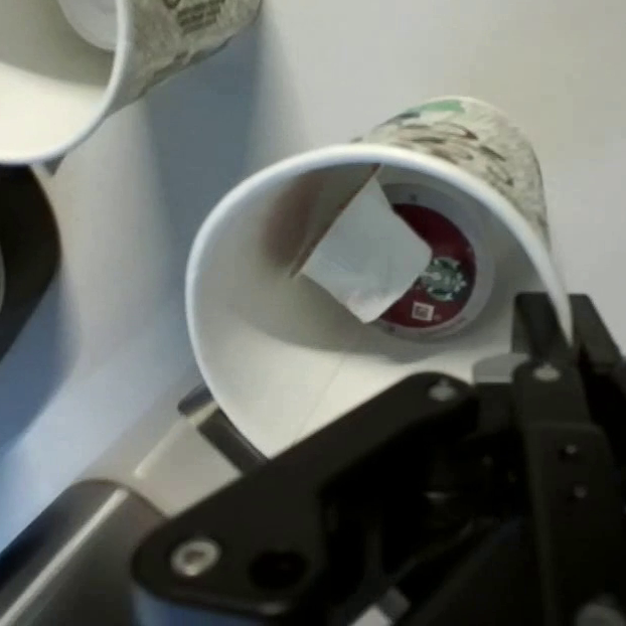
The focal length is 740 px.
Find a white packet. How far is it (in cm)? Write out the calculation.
Position in the image: (368, 253)
Edges: (334, 220), (413, 283)
Span in pixels = √((413 - 334)² + (283 - 220)²) = 101 px
Physical span ≈ 2.9 cm
Depth = focal length × physical span / span in pixels = 740 × 2.9 / 101 = 21.2 cm
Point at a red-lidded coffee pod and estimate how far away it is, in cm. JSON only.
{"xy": [443, 280], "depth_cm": 22.0}
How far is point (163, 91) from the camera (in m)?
0.306
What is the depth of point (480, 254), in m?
0.216
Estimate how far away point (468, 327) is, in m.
0.225
